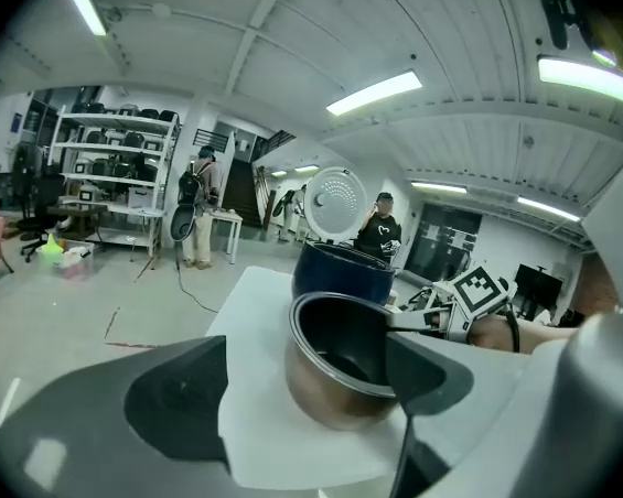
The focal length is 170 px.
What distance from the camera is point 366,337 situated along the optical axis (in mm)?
313

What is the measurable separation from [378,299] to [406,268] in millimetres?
5461

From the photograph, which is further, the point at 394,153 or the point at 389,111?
the point at 394,153

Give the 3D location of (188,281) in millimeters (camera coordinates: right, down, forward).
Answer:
(-1433, 370, 1641)

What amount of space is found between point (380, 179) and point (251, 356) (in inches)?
154.71

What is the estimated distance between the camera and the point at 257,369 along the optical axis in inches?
9.79

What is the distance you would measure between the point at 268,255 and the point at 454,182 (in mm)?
4186

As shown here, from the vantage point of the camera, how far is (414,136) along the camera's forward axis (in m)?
2.202

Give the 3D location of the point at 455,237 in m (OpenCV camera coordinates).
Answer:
(4.011, -0.352, 3.809)

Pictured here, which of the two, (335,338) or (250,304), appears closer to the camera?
(335,338)

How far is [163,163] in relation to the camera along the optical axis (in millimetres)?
1754

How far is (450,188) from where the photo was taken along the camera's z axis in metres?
2.581

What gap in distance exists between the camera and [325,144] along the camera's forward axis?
3285 mm

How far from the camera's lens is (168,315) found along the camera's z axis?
41.71 inches

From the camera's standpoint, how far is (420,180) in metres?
3.264

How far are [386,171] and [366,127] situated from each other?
1324 mm

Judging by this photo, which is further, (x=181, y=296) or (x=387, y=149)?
(x=387, y=149)
